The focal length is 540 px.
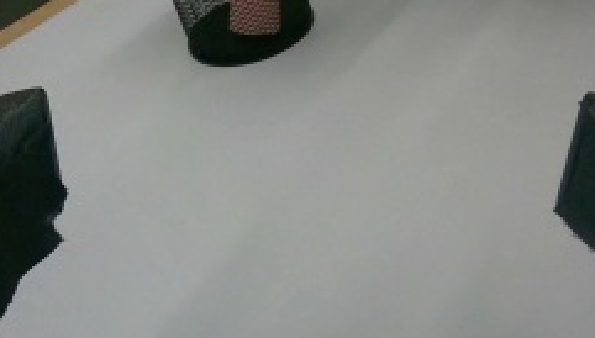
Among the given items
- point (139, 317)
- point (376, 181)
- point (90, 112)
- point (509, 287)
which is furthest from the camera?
point (90, 112)

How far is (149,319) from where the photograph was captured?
19.9 centimetres

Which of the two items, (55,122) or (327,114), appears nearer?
(327,114)

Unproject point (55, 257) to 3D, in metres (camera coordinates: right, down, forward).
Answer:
(-0.106, 0.039, 0.232)

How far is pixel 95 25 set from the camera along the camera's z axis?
0.416 metres

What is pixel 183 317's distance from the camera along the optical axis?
197 mm

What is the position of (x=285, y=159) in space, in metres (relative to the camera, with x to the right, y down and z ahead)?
(-0.006, -0.005, 0.249)

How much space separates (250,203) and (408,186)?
6.7 centimetres

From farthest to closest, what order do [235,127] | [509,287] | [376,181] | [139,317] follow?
[235,127]
[376,181]
[139,317]
[509,287]

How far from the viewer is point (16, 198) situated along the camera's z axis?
7.9cm

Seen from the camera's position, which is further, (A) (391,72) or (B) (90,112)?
(B) (90,112)

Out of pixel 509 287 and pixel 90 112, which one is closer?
pixel 509 287

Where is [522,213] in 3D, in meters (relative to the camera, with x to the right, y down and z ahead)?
(0.081, 0.016, 0.200)

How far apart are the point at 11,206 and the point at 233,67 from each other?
9.86 inches

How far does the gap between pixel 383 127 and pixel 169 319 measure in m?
0.127

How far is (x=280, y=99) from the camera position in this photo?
284 mm

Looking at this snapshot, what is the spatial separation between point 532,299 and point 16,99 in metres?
0.159

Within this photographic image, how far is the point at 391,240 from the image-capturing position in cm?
20.3

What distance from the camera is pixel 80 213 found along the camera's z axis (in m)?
0.251

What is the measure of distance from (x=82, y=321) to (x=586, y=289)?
17.6 cm

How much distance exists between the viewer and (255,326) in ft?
0.616

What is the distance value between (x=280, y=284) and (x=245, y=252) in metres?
0.022

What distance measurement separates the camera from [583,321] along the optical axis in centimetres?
16.6
